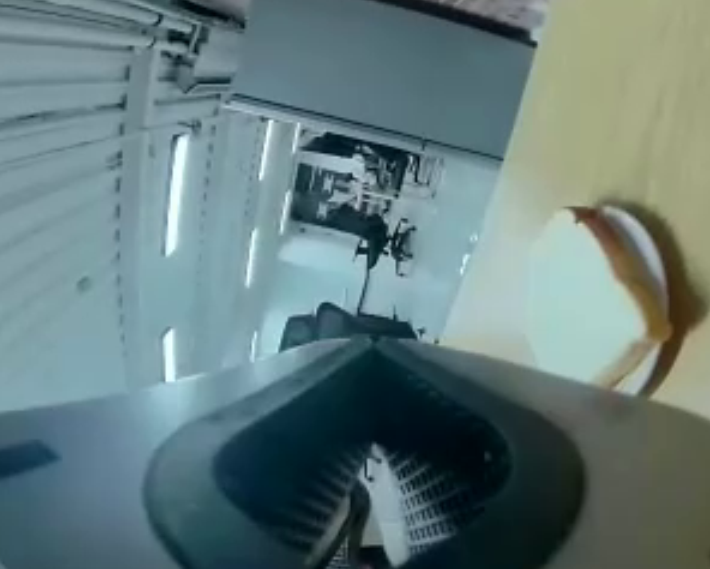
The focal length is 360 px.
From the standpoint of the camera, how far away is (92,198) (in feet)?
8.597

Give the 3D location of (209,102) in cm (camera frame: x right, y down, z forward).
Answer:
(-176.0, -205.4, 372.9)

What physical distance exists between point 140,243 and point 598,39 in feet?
12.362

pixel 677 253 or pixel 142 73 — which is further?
pixel 142 73

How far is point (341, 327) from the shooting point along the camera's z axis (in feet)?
6.675

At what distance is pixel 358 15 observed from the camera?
1139 millimetres

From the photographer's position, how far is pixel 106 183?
273.4cm

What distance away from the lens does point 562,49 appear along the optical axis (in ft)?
1.048

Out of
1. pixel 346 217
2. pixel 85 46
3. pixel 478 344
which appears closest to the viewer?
pixel 478 344

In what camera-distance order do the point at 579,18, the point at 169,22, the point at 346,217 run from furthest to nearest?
the point at 346,217 → the point at 169,22 → the point at 579,18

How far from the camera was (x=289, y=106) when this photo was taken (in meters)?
1.335

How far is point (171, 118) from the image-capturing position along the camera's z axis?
10.258ft

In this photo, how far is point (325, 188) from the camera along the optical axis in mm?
4439

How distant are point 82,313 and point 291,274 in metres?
2.473

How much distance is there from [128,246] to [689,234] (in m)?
3.909

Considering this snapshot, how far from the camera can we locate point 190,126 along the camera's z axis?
128.61 inches

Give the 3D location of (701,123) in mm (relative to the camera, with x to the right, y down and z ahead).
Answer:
(212, -81, 151)

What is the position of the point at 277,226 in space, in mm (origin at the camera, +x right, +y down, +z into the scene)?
(-991, -701, 4517)

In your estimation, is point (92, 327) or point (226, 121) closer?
point (92, 327)

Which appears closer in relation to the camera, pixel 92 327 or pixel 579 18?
pixel 579 18

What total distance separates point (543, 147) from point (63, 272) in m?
3.426

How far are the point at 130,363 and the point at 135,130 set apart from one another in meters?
2.720

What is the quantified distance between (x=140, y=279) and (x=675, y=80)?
4059 millimetres
